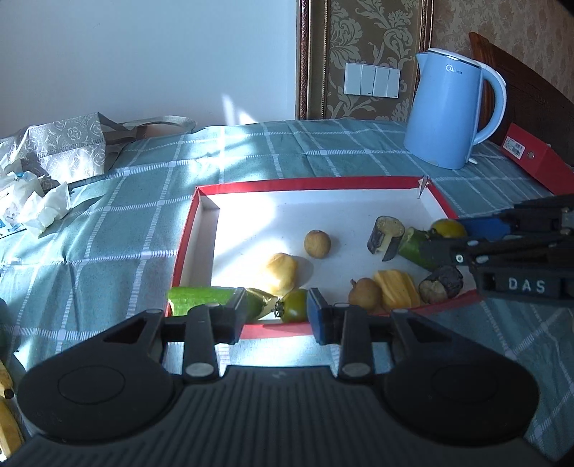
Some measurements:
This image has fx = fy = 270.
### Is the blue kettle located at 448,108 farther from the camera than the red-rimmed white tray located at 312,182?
yes

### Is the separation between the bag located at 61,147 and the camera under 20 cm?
no

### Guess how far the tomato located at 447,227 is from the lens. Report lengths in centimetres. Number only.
16.6

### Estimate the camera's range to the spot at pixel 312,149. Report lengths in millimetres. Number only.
470

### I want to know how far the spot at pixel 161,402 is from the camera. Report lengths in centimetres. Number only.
4.6

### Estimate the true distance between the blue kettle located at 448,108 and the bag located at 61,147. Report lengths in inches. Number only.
29.1

